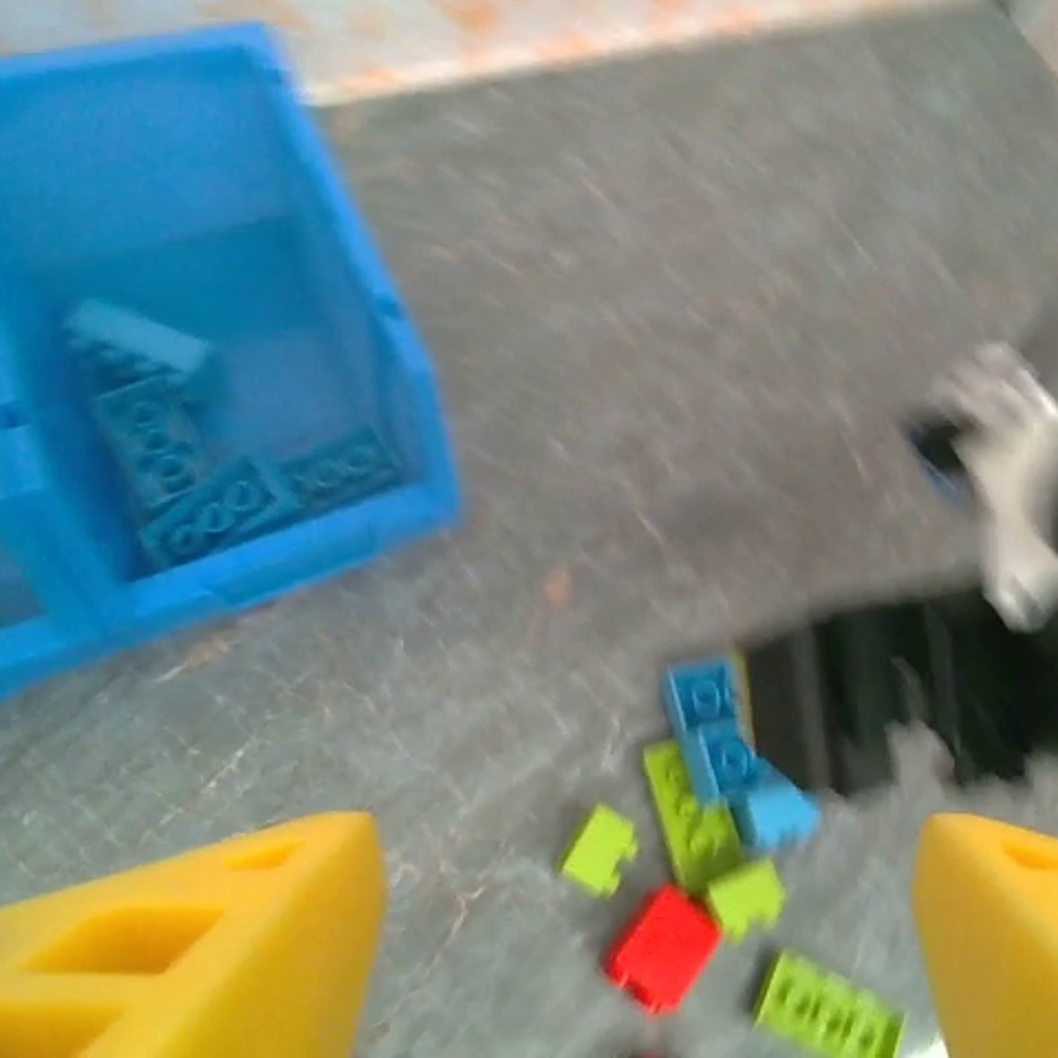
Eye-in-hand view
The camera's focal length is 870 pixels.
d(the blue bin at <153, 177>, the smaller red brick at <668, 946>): 17.3 in
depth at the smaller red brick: 14.1 in
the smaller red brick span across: 1.4 in
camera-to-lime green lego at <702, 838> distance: 15.7 in
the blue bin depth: 17.0 in
